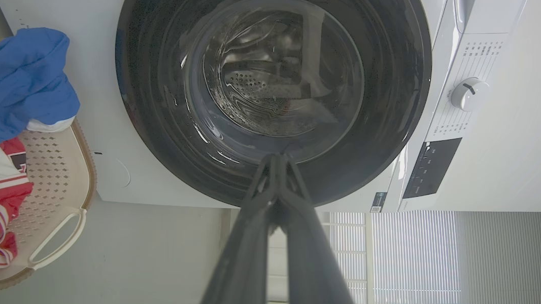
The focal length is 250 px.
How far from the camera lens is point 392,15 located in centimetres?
33.3

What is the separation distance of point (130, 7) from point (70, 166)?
12.18 inches

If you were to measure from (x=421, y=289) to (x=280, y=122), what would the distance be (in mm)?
2023

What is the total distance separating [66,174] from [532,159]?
0.979 meters

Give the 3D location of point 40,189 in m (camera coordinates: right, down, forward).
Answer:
(-0.422, 0.069, 0.462)

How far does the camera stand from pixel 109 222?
0.737 m

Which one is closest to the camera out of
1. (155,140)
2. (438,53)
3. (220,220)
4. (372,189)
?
(438,53)

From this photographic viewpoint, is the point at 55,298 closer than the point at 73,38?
No

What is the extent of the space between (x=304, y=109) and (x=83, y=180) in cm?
43.7

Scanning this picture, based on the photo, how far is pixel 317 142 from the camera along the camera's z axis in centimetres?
50.2

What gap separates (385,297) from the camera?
1.841 metres

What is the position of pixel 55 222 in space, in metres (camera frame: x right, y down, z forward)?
(-0.364, 0.120, 0.426)

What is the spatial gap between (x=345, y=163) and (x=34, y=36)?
20.75 inches

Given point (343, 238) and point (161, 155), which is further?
point (343, 238)

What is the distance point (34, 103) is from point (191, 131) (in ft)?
0.746

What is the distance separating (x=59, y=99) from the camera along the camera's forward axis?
0.382m

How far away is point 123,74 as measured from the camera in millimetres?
403

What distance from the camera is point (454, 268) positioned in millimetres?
1810

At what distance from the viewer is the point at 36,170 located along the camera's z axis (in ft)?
1.504

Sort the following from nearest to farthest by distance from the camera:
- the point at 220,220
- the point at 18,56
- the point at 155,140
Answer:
the point at 18,56 < the point at 155,140 < the point at 220,220

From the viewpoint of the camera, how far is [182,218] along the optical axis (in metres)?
1.226

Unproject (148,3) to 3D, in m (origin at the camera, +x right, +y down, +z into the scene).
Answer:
(-0.172, -0.210, 0.347)

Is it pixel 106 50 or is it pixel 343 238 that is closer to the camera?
pixel 106 50
